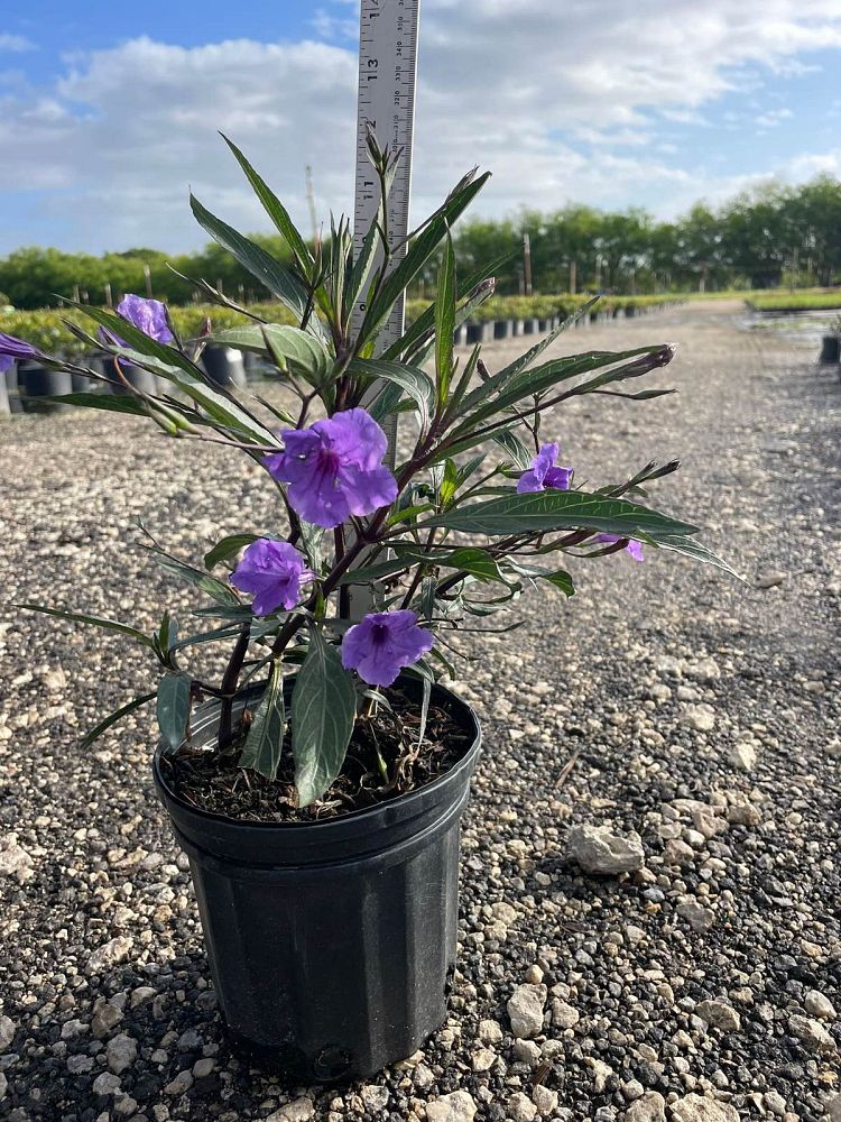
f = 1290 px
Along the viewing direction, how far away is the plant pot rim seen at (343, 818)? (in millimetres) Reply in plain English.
628 millimetres, roughly.
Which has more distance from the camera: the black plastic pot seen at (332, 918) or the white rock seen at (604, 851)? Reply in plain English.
That's the white rock.
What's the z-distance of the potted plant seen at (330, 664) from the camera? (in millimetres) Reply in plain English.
Maybe 609 millimetres.
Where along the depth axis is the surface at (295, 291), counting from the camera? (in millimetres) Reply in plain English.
About 609 millimetres.
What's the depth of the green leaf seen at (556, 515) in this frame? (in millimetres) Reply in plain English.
Estimated at 558 millimetres.
